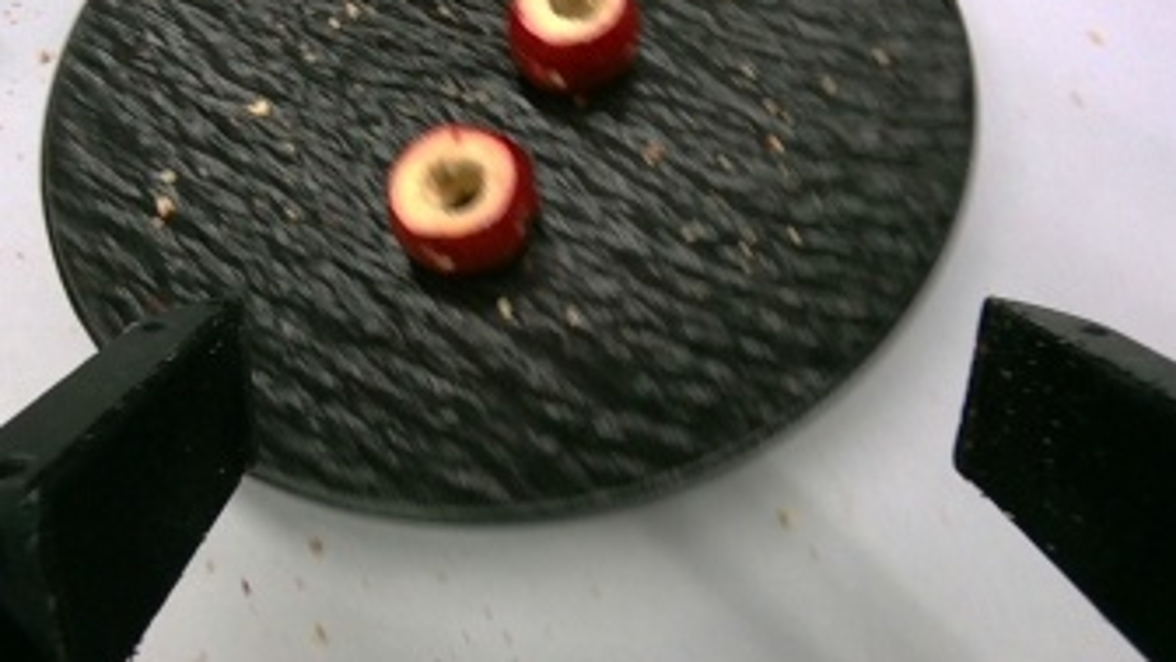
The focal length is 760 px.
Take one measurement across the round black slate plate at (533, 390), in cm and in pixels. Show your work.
Physical span ≈ 19.6 cm
Opposite edges: (47, 176), (964, 176)
Span in the image = 964 − 47 = 917 px
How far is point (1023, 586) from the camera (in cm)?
14.0
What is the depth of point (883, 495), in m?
0.15
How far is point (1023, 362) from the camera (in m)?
0.08
